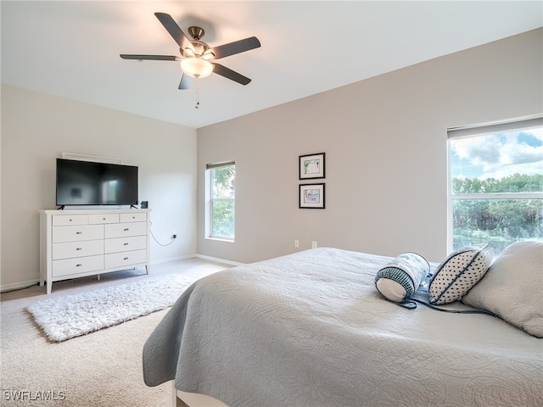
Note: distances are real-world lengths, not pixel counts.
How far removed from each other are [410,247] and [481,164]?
1.03 metres

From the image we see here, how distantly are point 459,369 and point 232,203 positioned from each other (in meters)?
4.22

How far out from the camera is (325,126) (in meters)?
3.41

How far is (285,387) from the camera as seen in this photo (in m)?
0.88

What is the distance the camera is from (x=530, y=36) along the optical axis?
2.19 meters

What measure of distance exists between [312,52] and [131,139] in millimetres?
3210

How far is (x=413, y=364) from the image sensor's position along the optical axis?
698 millimetres

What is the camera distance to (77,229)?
3219mm

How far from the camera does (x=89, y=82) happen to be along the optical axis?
312cm

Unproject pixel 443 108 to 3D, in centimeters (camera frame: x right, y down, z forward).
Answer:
(171, -94, 259)

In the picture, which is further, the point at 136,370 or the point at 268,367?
the point at 136,370

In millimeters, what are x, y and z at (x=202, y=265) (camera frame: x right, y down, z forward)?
(-1169, 1054, 4395)

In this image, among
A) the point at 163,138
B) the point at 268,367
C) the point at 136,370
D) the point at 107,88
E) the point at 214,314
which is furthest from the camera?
the point at 163,138

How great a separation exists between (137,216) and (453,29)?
4145mm

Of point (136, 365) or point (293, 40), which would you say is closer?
point (136, 365)

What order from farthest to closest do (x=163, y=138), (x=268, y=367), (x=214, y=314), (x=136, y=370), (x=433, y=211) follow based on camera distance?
1. (x=163, y=138)
2. (x=433, y=211)
3. (x=136, y=370)
4. (x=214, y=314)
5. (x=268, y=367)

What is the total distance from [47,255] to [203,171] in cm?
269

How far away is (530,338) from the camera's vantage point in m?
0.76

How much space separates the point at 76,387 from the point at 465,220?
332 centimetres

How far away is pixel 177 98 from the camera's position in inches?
143

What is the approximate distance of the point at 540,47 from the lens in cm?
215

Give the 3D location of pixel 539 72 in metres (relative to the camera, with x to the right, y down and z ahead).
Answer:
(2.22, -1.09, 2.16)

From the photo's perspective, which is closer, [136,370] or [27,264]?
[136,370]
